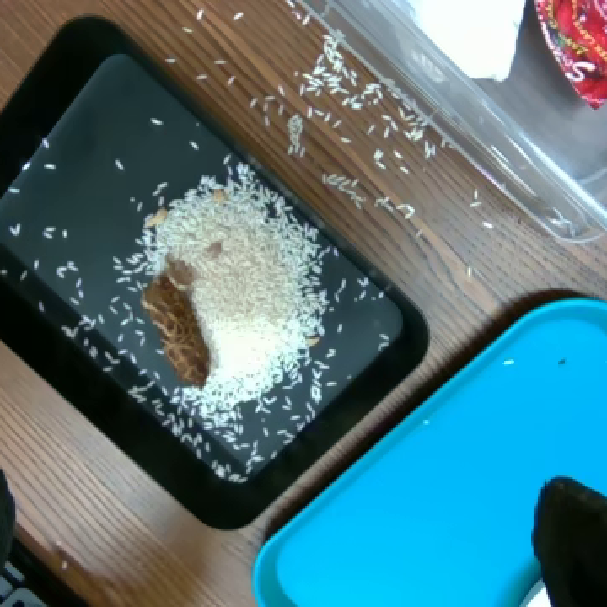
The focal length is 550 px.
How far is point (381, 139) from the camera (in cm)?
32.1
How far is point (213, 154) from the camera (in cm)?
33.1
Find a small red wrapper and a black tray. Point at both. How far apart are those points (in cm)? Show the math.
Small red wrapper: pixel (606, 34), depth: about 27.7 cm
Black tray: pixel (75, 196), depth: about 34.5 cm
Difference across the image: about 30.4 cm
Depth difference = 34.5 - 27.7 = 6.8 cm
Straight-line distance = sqrt(difference across the image^2 + depth difference^2) = sqrt(30.4^2 + 6.8^2) = 31.2 cm
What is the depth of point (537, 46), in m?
0.295
